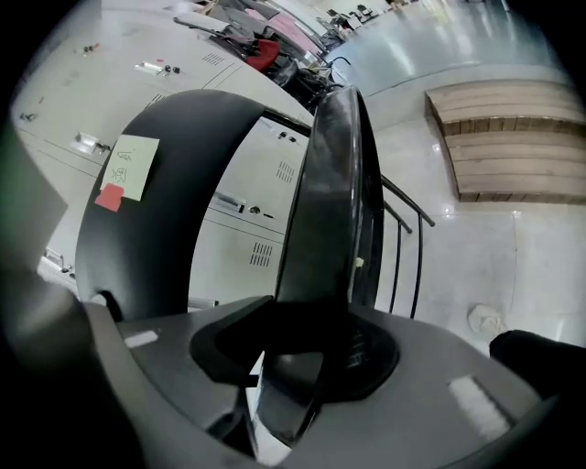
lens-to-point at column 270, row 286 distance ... 42.3 cm.
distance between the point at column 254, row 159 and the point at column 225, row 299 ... 41.1 cm.
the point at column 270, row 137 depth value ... 41.1 cm.
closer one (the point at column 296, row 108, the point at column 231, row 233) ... The point at column 231, row 233.
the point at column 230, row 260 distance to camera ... 34.4 cm.
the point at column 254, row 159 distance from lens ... 38.0 cm.
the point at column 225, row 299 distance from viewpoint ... 33.3 cm.
